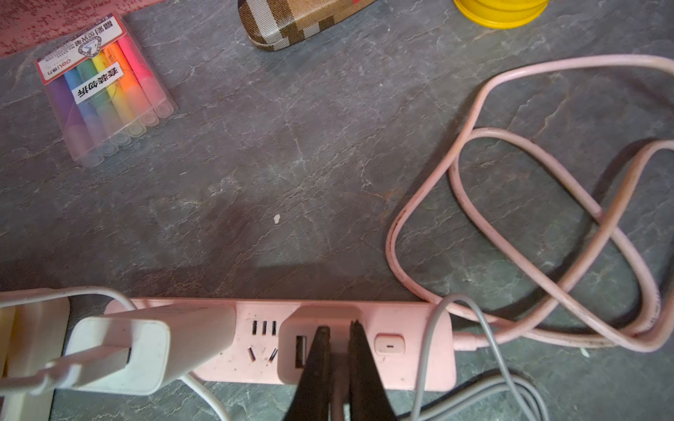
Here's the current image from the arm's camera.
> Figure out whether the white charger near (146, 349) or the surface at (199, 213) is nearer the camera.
Going with the white charger near (146, 349).
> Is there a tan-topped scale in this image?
No.
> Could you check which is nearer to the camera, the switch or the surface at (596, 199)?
Closer: the switch
